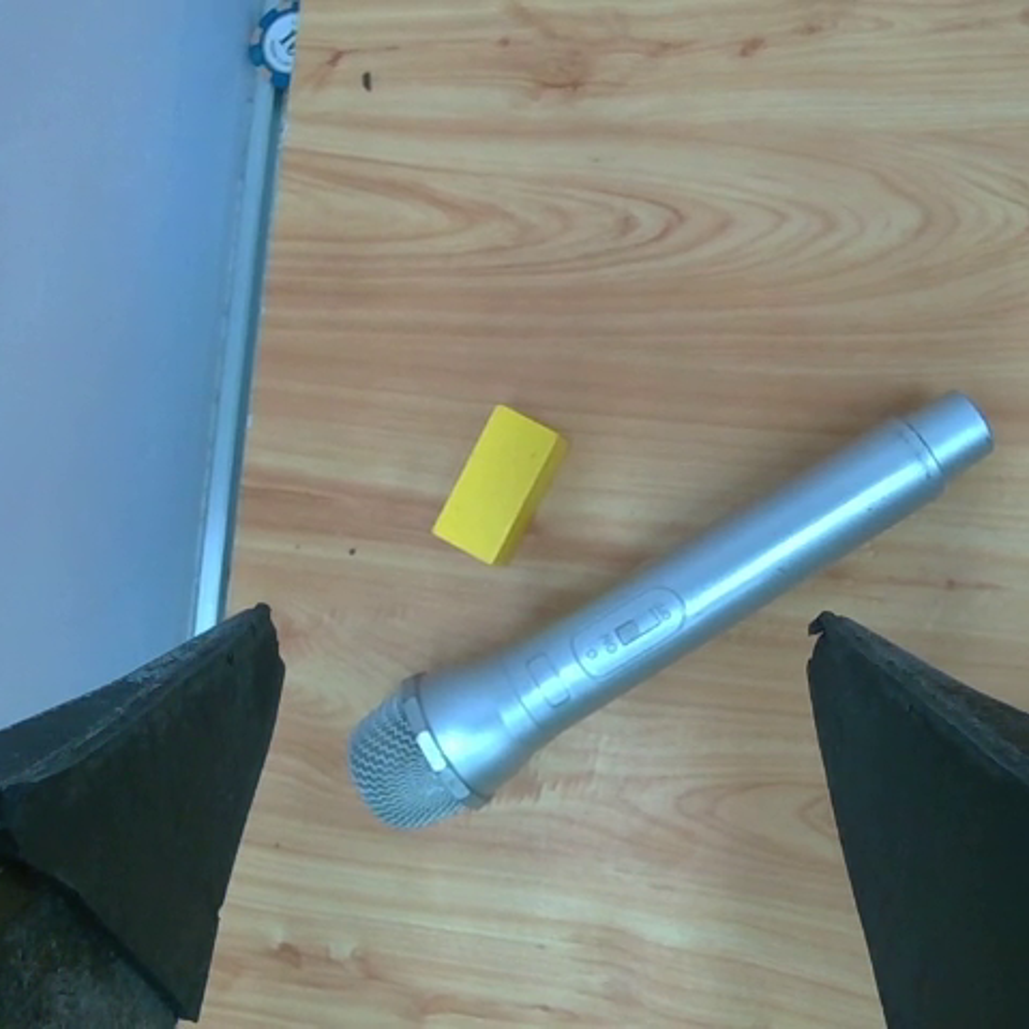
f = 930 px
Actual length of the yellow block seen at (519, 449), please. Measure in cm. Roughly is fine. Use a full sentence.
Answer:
The true length of the yellow block seen at (519, 449), not its pixel size, is 5 cm.
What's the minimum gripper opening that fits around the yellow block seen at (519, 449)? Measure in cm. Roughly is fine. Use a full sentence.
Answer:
A grasp on the yellow block seen at (519, 449) requires a jaw opening of about 3 cm.
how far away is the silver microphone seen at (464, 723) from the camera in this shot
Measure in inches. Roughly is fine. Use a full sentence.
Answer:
The silver microphone seen at (464, 723) lies at roughly 12 in from the camera.
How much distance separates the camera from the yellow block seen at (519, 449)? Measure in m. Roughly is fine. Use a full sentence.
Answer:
The z-distance from the camera to the yellow block seen at (519, 449) is 0.31 m.
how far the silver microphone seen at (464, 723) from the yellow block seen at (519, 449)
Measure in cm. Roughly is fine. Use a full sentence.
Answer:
Measured in 3D, the distance from the silver microphone seen at (464, 723) to the yellow block seen at (519, 449) is 9 cm.
